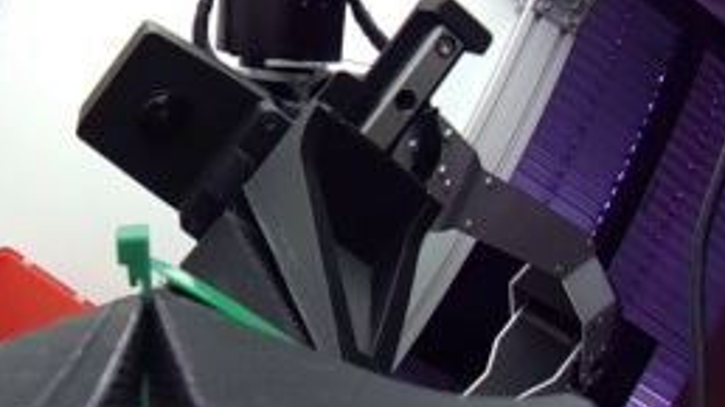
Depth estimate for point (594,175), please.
about 267 centimeters

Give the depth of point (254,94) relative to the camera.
about 20 centimeters

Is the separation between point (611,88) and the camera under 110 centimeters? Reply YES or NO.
NO

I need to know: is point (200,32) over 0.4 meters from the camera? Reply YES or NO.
NO

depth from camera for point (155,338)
about 9 centimeters

